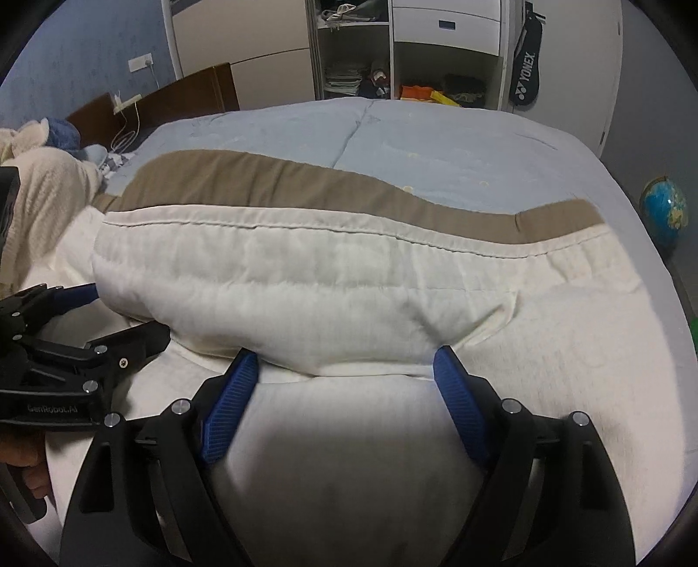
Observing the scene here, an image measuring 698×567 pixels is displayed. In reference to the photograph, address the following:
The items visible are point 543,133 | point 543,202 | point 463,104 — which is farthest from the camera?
point 463,104

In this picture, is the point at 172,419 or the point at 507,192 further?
the point at 507,192

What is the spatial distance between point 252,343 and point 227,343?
0.044 feet

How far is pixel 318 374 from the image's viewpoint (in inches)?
4.45

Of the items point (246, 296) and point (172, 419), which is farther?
point (246, 296)

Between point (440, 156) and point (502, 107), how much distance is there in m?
0.992

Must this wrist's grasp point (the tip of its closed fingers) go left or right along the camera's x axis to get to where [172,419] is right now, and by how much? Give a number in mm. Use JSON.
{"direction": "left", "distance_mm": 54}

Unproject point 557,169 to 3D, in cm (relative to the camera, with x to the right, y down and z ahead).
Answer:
(36.2, -19.9, 32.2)

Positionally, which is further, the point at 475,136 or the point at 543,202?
the point at 475,136

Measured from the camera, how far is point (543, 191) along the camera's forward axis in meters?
0.280

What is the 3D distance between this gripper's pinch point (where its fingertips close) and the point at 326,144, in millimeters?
385

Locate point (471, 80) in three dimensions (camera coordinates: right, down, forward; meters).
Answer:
(0.744, -1.218, 1.124)

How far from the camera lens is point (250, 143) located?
1.501 ft

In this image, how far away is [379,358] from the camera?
11.3cm

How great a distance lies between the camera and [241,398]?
0.091 m

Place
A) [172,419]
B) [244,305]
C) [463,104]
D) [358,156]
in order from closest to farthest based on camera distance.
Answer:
1. [172,419]
2. [244,305]
3. [358,156]
4. [463,104]

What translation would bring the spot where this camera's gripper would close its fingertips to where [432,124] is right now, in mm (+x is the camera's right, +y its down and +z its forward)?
(164, -347, 303)

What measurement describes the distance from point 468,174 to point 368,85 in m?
1.319

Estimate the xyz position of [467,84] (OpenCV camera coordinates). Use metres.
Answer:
(0.709, -1.178, 1.127)

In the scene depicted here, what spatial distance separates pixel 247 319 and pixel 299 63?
1356mm

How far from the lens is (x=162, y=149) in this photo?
0.596 meters

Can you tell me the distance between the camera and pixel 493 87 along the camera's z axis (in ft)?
2.985

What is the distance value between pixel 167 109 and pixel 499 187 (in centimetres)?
121.0

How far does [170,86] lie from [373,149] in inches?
38.58

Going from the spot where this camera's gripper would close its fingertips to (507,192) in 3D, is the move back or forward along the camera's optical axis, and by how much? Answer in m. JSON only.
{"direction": "forward", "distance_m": 0.149}

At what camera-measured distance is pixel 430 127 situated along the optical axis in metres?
0.421

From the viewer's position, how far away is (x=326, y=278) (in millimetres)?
108
